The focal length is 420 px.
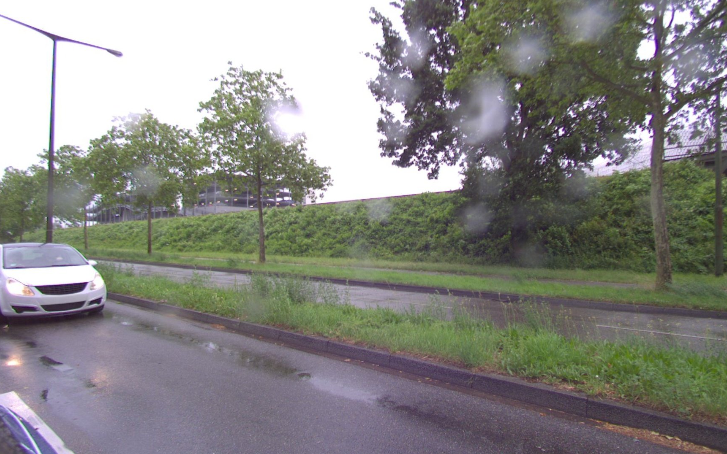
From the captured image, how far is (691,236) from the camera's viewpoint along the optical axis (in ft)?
66.3

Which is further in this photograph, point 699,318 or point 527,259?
point 527,259

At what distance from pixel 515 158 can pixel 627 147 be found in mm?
5954

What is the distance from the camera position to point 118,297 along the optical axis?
1000 centimetres

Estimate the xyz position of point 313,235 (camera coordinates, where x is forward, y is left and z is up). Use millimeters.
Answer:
(40001, 4722, -812)

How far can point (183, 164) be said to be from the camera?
33722 millimetres

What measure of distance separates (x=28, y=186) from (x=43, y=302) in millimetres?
55086

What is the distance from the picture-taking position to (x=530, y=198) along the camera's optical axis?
23373mm

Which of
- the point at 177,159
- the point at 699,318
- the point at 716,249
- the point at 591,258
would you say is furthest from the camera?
the point at 177,159

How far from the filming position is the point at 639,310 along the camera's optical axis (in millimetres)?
9906

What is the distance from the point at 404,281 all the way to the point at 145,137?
26.5 metres

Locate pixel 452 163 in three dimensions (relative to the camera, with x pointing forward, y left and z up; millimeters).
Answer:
(21860, -4625, 3206)

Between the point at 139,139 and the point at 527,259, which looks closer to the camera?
the point at 527,259

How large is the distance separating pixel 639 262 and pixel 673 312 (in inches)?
496

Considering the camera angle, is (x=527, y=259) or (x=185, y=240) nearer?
(x=527, y=259)

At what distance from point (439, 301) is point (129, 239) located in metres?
75.3

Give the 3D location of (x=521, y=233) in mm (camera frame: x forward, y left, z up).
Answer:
(24064, -9064, -380)

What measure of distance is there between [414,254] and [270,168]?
1299 cm

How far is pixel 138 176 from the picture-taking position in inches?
1188

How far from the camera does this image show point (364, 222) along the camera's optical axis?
37775 millimetres

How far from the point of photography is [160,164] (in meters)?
31.2

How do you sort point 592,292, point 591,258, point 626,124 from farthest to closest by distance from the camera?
point 591,258
point 626,124
point 592,292

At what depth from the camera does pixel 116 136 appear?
33.7 metres
